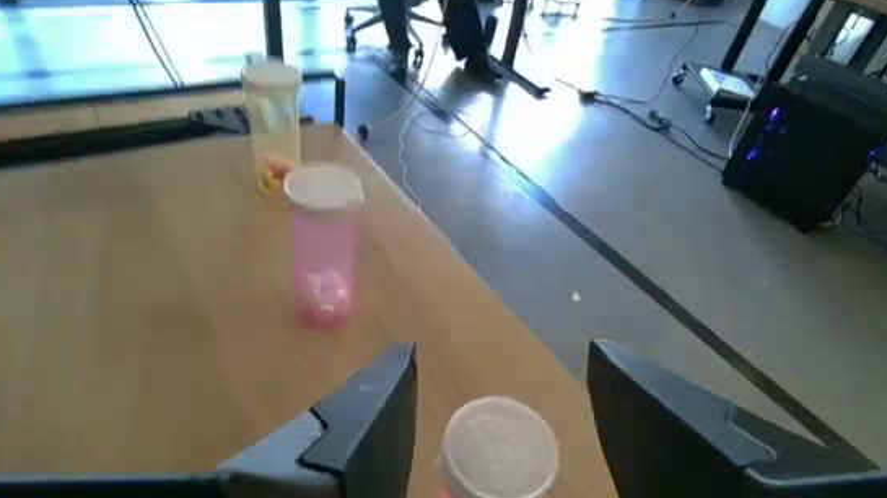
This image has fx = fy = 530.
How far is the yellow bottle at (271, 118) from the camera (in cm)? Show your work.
True size: about 6.2 cm
Edges: (271, 59), (271, 187)
Size in the image = 187 - 59 = 128 px
Distance = focal length * true size / size in the image = 530 * 6.2 / 128 = 25.7 cm
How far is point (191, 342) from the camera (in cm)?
19.7
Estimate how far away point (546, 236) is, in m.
1.939
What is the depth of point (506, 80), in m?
2.973
